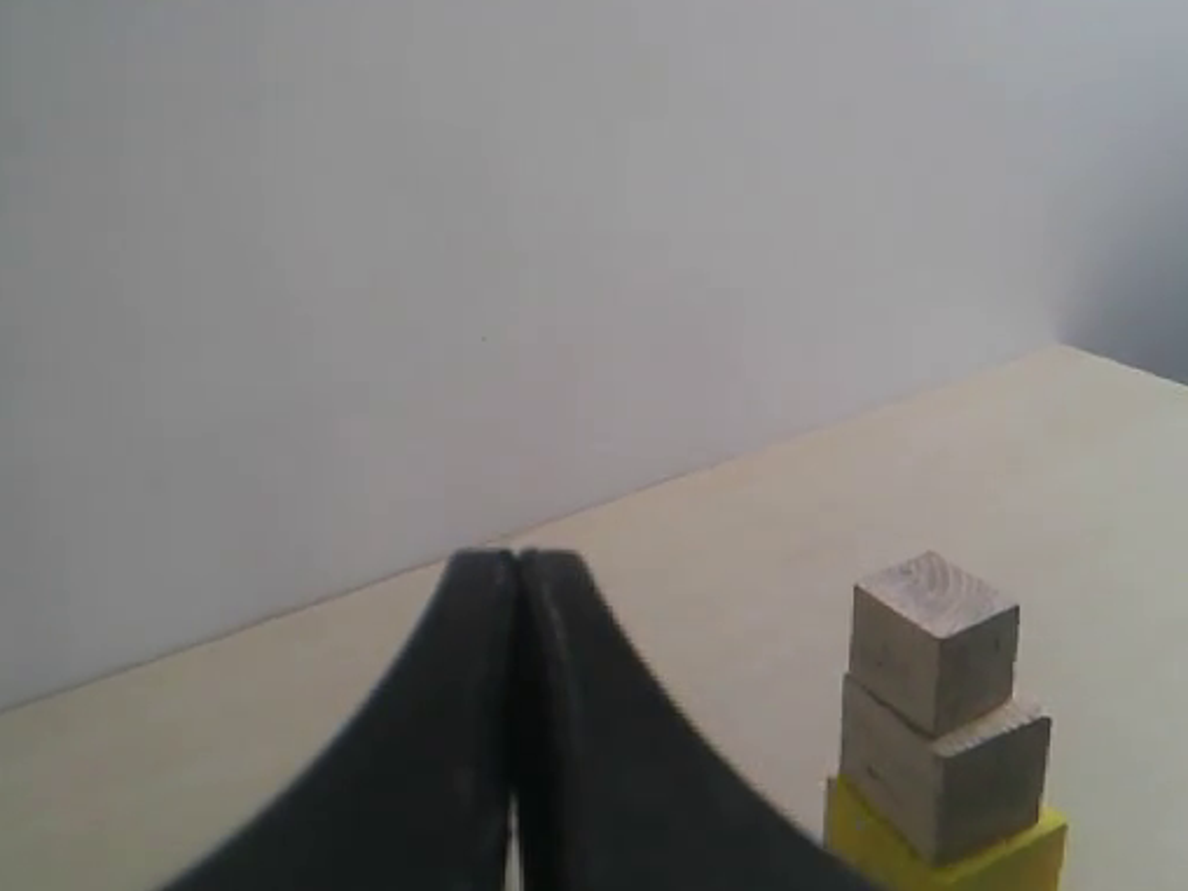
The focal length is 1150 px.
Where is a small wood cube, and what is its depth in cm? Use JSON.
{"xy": [931, 627], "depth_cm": 38.1}
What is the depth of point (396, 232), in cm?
74.7
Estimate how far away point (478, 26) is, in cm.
73.1
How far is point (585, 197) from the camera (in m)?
0.812
